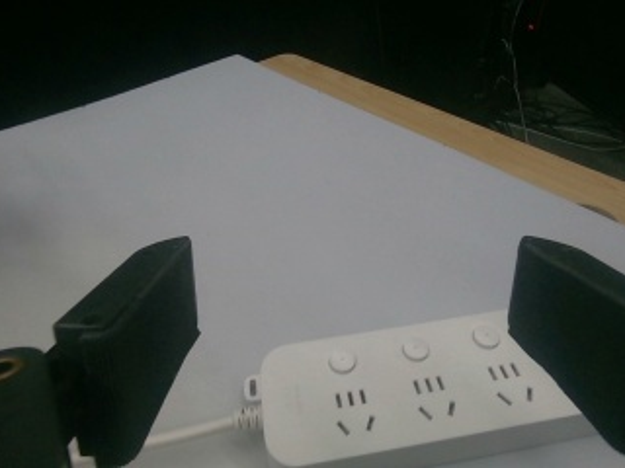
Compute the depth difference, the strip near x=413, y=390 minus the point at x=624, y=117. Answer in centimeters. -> -118.3 centimeters
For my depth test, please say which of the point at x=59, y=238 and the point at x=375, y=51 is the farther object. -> the point at x=375, y=51
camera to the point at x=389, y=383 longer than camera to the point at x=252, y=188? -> no
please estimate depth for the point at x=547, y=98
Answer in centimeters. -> 191.3 centimeters
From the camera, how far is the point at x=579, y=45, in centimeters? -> 156.2 centimeters
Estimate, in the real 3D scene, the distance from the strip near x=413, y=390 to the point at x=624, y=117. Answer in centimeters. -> 160.4 centimeters
